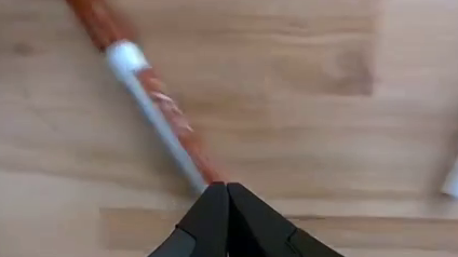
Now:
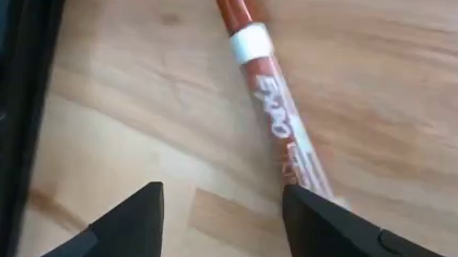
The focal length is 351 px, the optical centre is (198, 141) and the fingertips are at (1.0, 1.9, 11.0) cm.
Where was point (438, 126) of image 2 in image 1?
[281, 92]
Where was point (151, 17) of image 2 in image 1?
out of view
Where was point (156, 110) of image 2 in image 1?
[30, 145]
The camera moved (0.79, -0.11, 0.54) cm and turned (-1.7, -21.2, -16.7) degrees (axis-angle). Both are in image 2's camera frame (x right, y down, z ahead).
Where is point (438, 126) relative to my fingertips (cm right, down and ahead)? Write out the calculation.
Match in image 1: (281, 92)
Lens distortion: small, but the parallax is too slight for a reliable depth
Depth ~ 10.3 cm
Right of the camera = (x - centre x) * depth / focal length = (438 - 198) * 10.3 / 351 = 7.0 cm
Down from the camera = (y - centre y) * depth / focal length = (126 - 141) * 10.3 / 351 = -0.4 cm
From the fingertips = (right, down, depth) - fingertips = (7.0, -0.4, 10.3) - (1.0, 1.9, 11.0) = (6.0, -2.3, -0.7) cm
Is that point where the fingertips would close? no
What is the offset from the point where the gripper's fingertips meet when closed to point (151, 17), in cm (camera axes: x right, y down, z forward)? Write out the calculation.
Match in image 1: out of view, so can't triangulate
Depth ~ 14.0 cm
Right of the camera = (x - centre x) * depth / focal length = (151 - 198) * 14.0 / 351 = -1.9 cm
Down from the camera = (y - centre y) * depth / focal length = (17 - 141) * 14.0 / 351 = -4.9 cm
From the fingertips = (right, down, depth) - fingertips = (-1.9, -4.9, 14.0) - (1.0, 1.9, 11.0) = (-2.9, -6.8, 3.0) cm
Is that point where the fingertips would close? no
